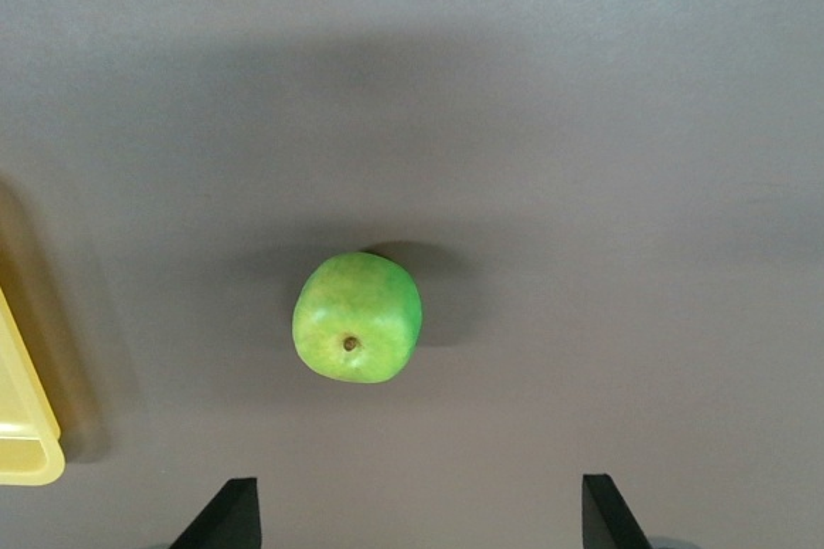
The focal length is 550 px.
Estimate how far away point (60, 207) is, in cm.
36.8
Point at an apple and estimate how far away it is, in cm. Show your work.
Pixel: (358, 318)
Edge pixels: (337, 379), (379, 255)
Size in pixels = √((379 − 337)² + (379 − 255)²) = 131 px
Actual size ≈ 8.0 cm
Distance = focal length × actual size ÷ size in pixels = 550 × 8.0 ÷ 131 = 33.6 cm
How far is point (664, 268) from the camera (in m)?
0.36
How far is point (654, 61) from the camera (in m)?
0.30
